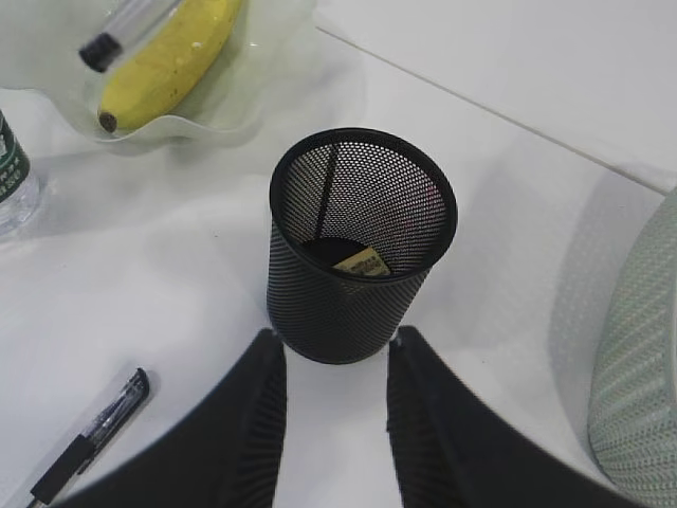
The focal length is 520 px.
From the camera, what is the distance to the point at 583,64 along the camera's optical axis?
1.561 ft

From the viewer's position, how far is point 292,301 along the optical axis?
0.244m

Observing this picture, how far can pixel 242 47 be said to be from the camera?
414 mm

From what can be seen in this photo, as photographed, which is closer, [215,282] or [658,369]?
[658,369]

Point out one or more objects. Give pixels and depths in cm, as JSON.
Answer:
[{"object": "eraser", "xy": [360, 261], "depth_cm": 30.8}]

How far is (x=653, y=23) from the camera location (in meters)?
0.527

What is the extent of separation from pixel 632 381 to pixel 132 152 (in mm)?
320

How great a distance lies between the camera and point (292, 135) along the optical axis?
14.96 inches

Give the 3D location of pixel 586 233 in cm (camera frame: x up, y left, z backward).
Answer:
(0.0, -17.2, -36.6)

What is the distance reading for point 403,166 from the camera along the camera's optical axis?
256 mm

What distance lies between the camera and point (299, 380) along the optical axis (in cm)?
28.1

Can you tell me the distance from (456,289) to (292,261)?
14.6 cm

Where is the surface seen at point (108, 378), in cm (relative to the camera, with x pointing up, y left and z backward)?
(-7.4, 11.9, -26.8)

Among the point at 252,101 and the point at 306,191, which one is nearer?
the point at 306,191

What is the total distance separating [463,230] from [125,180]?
8.90 inches

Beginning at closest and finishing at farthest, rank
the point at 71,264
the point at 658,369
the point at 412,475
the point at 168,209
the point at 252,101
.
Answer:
1. the point at 412,475
2. the point at 658,369
3. the point at 71,264
4. the point at 168,209
5. the point at 252,101

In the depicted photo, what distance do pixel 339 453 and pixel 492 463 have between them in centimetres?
21.3

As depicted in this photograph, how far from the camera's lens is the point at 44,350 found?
0.892ft
